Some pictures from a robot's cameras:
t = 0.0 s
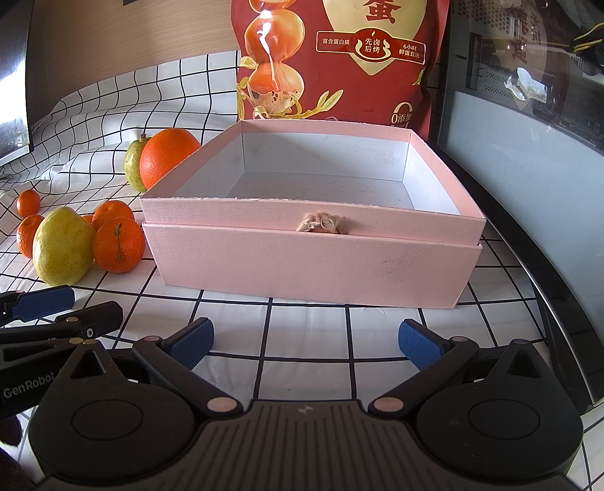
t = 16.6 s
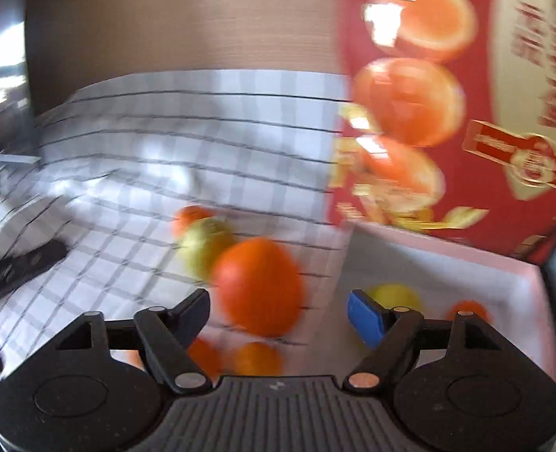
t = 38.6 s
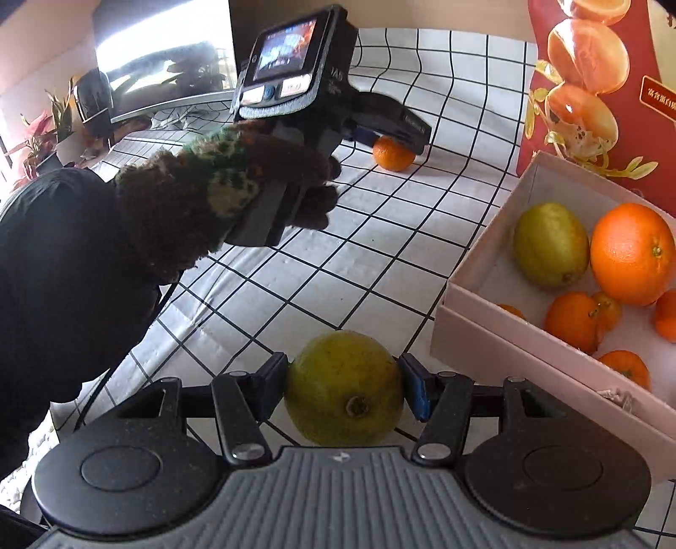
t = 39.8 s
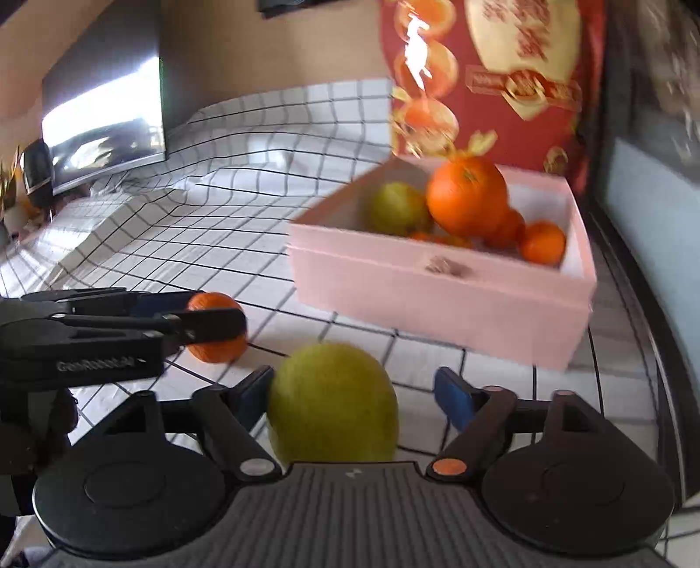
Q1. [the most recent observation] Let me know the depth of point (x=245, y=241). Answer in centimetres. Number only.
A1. 35.8

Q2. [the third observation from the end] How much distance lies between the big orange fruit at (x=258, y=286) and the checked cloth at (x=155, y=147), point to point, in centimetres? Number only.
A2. 23.5

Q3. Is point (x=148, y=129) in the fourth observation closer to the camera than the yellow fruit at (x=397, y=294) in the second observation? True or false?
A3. false

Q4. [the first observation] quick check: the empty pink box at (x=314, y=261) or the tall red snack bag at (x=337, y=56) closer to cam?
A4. empty pink box

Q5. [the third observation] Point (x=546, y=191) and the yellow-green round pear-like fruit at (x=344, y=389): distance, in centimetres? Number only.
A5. 26.0

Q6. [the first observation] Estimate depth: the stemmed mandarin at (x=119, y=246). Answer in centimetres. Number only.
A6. 17.5

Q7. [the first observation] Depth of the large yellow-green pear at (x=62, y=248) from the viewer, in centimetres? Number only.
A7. 15.2

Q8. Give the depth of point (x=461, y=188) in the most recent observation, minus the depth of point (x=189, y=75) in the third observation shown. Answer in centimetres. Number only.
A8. -18.4

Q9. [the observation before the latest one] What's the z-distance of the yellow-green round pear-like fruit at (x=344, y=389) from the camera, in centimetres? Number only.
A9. 10.5

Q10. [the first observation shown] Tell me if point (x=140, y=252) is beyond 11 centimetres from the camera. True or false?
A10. true

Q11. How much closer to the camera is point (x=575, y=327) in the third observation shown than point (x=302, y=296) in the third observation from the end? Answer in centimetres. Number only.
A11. 6.6

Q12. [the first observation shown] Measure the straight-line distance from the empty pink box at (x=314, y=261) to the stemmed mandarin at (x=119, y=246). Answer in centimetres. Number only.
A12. 14.2

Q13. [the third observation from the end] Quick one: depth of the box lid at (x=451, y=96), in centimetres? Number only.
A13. 17.2

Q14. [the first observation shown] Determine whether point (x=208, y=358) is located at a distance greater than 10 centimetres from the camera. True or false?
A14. true

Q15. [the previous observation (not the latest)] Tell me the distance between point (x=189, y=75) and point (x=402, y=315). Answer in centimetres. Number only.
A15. 52.3

